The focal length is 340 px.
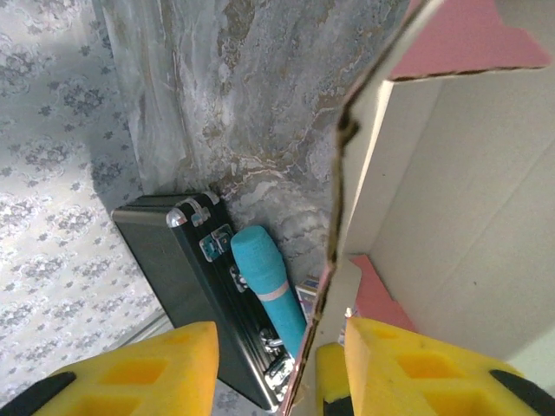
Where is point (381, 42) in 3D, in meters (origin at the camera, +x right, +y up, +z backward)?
(0.057, 0.092, -0.187)

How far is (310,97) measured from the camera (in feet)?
0.776

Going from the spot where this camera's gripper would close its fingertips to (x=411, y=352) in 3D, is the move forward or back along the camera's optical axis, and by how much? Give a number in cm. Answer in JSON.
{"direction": "back", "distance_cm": 2.2}

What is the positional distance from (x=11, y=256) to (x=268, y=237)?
383 mm

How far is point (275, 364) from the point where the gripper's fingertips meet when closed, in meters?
0.367

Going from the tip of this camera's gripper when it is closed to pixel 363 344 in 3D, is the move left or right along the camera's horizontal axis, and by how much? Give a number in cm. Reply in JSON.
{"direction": "right", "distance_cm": 1.8}

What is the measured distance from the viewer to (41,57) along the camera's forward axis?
0.374m

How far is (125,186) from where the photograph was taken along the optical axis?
0.548 m

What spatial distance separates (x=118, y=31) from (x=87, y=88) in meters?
0.103

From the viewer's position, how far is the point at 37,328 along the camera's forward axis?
55.6cm

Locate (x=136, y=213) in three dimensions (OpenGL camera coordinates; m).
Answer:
(-0.172, -0.006, -0.410)

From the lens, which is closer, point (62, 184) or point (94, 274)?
point (62, 184)

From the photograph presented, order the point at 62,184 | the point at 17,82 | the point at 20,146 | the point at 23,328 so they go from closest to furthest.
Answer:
the point at 17,82 < the point at 20,146 < the point at 62,184 < the point at 23,328

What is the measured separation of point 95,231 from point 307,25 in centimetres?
48.5

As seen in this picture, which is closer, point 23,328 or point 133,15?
point 133,15

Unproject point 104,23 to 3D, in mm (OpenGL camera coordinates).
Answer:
(-209, 221, -402)

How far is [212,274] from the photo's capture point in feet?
1.201

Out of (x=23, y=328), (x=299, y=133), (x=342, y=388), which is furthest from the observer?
(x=23, y=328)

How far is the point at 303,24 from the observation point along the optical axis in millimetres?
214

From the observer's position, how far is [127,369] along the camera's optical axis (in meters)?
0.071

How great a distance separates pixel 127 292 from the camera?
2.244ft

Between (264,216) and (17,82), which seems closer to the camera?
(264,216)

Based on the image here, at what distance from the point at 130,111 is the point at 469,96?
1.292 ft

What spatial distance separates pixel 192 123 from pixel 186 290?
199mm

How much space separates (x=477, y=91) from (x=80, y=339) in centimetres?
74.6

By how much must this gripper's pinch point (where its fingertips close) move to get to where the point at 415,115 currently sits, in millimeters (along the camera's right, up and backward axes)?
(78, 89, -101)

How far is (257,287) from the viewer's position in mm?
336
